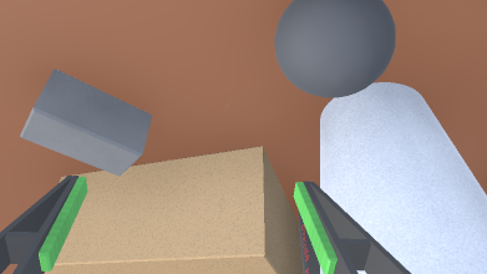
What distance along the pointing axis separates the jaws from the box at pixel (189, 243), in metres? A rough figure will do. I'd say 0.05 m.
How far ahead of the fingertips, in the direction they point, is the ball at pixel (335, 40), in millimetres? Close to 12 mm.
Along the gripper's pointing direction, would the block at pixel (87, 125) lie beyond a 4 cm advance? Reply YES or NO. YES
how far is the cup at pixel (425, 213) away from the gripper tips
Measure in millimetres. Something like 75 mm.
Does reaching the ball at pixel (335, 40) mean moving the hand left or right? Right, no doubt.
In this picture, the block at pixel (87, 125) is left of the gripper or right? Pretty sure it's left.
